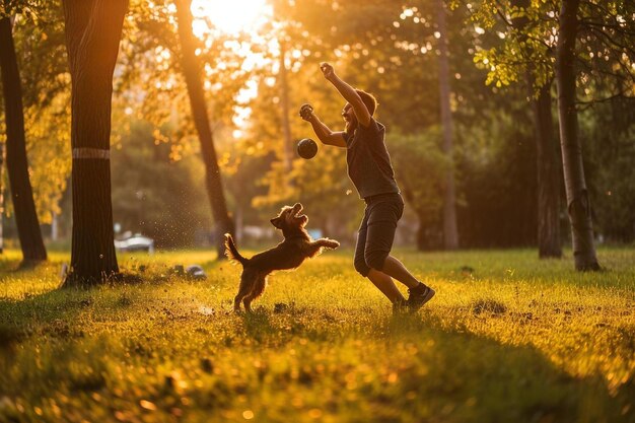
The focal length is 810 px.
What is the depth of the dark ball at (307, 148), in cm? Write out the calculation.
Edges: (296, 148), (318, 148)
True size ≈ 23.9 cm
Apparent size = 318 - 296 = 22 px
Distance = focal length · true size / apparent size = 810 · 23.9 / 22 = 880.0 cm
